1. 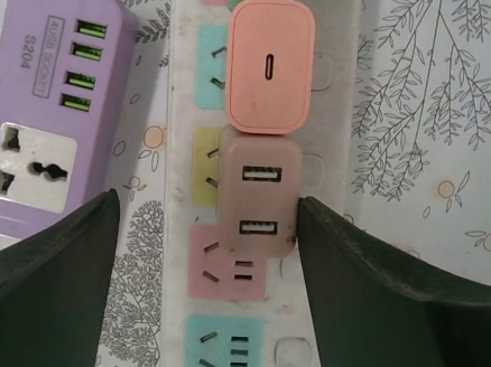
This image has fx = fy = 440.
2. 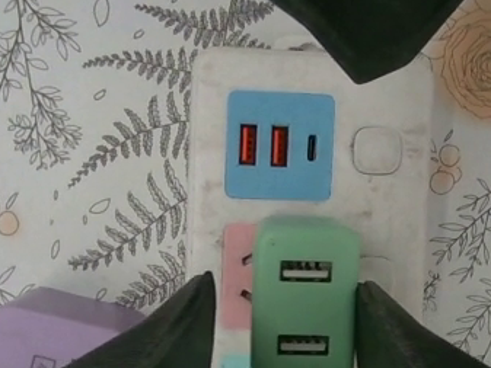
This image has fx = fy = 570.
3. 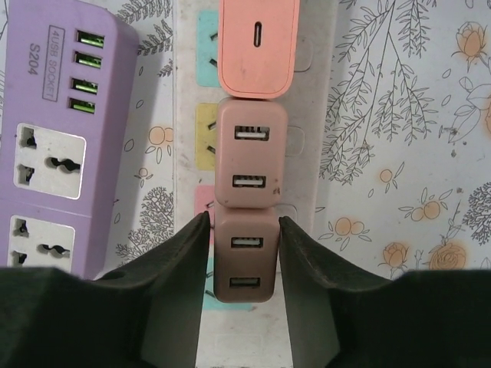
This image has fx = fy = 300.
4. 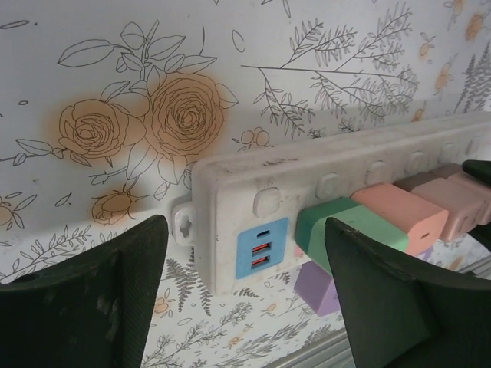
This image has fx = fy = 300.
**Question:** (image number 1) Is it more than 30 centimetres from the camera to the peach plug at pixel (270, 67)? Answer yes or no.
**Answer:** No.

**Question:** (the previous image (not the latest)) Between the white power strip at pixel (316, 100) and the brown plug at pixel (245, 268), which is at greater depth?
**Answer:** The white power strip.

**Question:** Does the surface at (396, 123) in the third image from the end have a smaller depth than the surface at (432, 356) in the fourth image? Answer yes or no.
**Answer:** No.

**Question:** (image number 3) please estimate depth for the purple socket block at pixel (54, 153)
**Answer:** About 15.1 centimetres.

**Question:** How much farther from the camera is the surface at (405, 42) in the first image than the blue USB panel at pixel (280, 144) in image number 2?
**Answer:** 2.8 centimetres.

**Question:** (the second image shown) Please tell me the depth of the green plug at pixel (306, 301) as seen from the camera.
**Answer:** About 13.5 centimetres.

